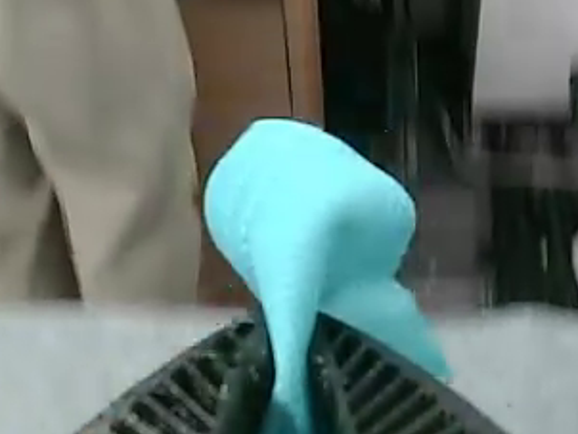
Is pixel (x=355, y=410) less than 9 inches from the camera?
Yes
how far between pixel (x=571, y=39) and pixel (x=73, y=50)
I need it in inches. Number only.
32.9
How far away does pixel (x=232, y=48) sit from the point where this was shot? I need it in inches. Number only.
48.8
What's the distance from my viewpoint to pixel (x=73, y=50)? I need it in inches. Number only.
32.5
